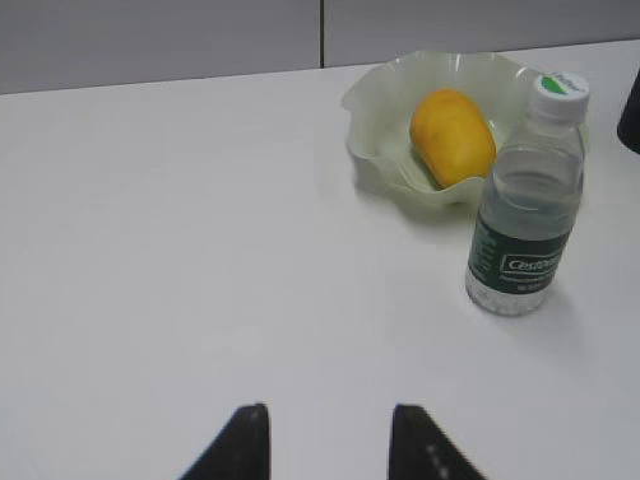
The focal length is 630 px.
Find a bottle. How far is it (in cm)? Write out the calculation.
Location: (533, 187)
Opposite edges: (486, 182), (578, 204)
Apparent size = √((578 - 486)² + (204 - 182)²) = 95 px
Physical size ≈ 5.7 cm
Distance = focal length × physical size / apparent size = 630 × 5.7 / 95 = 37.8 cm
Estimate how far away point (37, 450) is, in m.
0.392
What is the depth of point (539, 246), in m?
0.406
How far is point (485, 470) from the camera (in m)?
0.378
